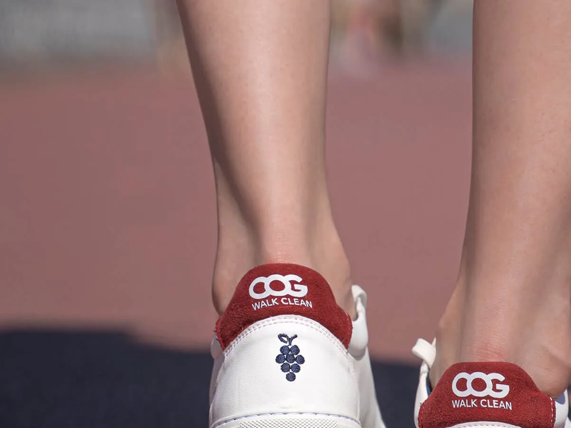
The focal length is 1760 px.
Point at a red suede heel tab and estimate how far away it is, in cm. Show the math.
Position in the image: (282, 300)
Edges: (227, 306), (333, 300)
Span in the image = sqrt((333 - 227)^2 + (306 - 300)^2) = 106 px
Real span: about 5.2 cm
Depth = focal length * real span / span in the image = 1760 * 5.2 / 106 = 86.3 cm
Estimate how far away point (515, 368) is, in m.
0.862
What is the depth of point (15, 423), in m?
1.159
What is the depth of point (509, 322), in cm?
87.3
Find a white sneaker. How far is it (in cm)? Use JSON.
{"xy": [293, 404], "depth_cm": 83.5}
